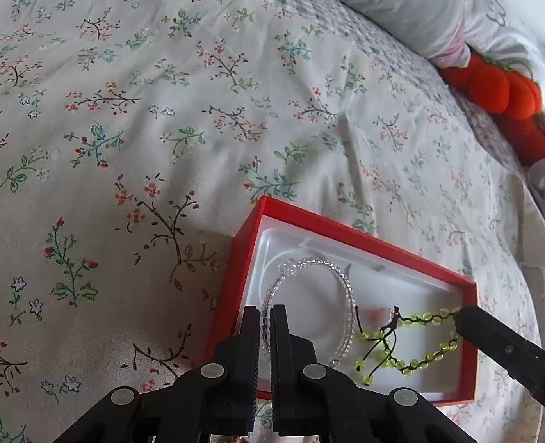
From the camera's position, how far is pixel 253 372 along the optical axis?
0.254ft

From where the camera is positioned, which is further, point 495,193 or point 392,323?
point 495,193

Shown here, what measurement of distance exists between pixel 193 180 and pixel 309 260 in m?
0.09

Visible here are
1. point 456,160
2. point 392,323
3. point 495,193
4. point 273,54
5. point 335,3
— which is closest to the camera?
point 392,323

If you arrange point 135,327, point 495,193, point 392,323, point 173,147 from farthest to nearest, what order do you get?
point 495,193
point 173,147
point 392,323
point 135,327

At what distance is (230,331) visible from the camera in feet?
0.36

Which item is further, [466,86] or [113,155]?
[466,86]

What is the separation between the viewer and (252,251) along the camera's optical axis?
0.412 feet

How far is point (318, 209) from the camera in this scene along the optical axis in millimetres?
221

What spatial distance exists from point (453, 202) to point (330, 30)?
0.29m

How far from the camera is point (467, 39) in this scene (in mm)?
523

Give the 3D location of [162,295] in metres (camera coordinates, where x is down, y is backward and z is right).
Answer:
(0.041, -0.150, -0.061)

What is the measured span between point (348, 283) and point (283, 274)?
4.1cm

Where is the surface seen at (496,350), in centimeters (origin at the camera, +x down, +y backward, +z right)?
(6.3, -10.2, 11.3)

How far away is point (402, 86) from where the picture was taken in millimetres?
345

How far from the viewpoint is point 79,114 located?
17.0 cm

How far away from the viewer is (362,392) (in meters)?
0.07

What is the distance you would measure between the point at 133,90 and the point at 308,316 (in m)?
0.22

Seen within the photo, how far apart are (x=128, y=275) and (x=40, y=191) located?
82 mm

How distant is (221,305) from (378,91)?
32.3 centimetres

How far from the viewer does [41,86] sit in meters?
0.16

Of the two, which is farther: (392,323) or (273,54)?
(273,54)

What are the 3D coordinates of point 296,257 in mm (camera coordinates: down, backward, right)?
(19, -157, 13)
